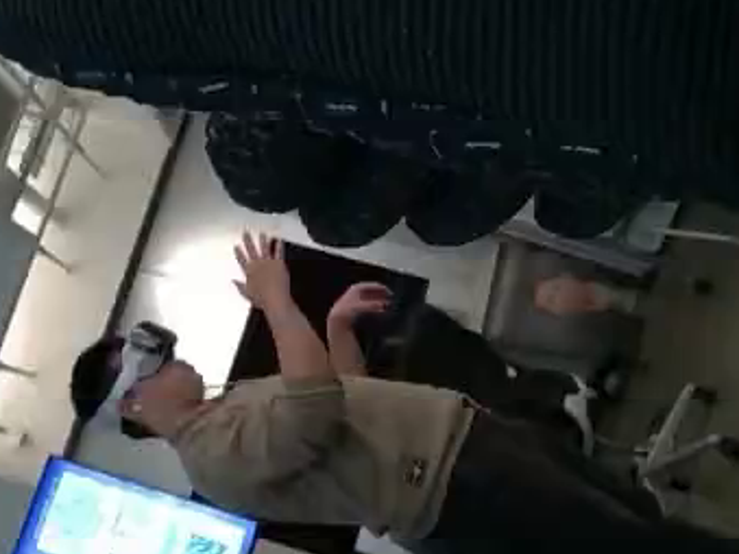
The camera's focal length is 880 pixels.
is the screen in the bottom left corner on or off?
It's on, showing a bright display with a blue border.
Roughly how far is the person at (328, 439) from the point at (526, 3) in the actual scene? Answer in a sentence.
I get 54.4 in.
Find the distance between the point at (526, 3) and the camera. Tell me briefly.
2.6 in or so.
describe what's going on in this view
The view is turned sideways, and someone in a short-sleeved top is holding both hands out in front of them in what looks like an office or lab. There's a bright patch of light on the pale surface behind them and office chair parts off to the right. A dark ribbed object with rounded lobes fills the top edge.
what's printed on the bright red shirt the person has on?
The shirt isn't red, it's a beige or khaki colour, with a small dark mark near the hem.
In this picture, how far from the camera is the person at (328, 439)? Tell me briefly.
55.8 in from the camera.
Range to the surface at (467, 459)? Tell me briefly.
Approximately 56.9 in.
